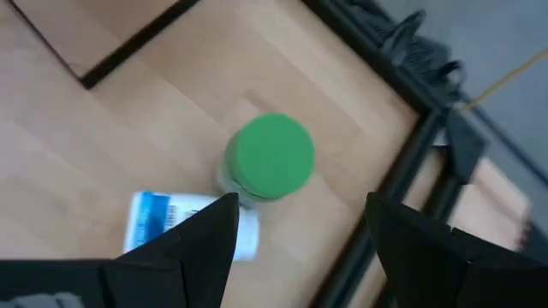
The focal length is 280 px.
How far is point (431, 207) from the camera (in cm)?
26.1
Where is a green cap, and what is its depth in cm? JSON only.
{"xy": [271, 148], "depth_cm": 14.4}
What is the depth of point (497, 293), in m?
0.050
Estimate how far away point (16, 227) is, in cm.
17.8
